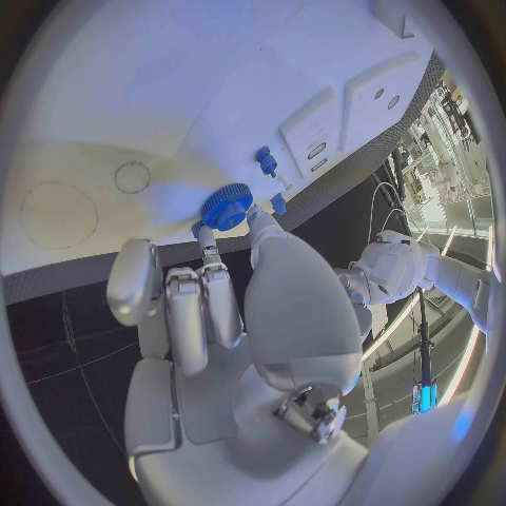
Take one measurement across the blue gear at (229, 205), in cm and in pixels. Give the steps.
Real size ~ 5.4 cm
Edges: (203, 219), (251, 195)
Size in pixels = sqrt((251 - 203)**2 + (219 - 195)**2) = 54 px
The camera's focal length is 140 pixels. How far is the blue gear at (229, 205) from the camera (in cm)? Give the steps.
Distance = focal length * real size / size in pixels = 140 * 5.4 / 54 = 14.0 cm
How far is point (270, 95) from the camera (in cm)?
6.5
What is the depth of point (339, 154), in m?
0.170
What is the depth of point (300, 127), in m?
0.092
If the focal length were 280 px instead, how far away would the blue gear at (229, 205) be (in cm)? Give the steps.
Distance = focal length * real size / size in pixels = 280 * 5.4 / 54 = 28.0 cm
